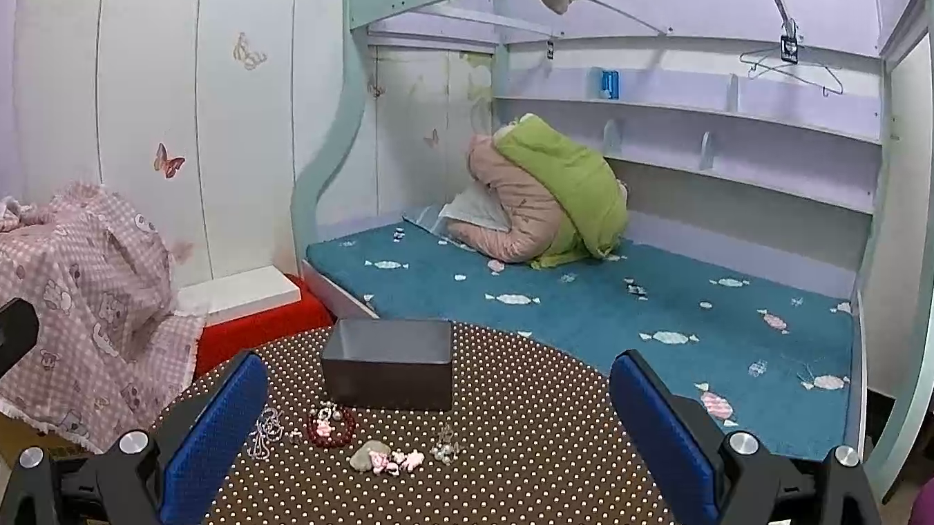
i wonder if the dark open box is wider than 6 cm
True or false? True.
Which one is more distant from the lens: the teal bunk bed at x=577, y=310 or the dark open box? The teal bunk bed.
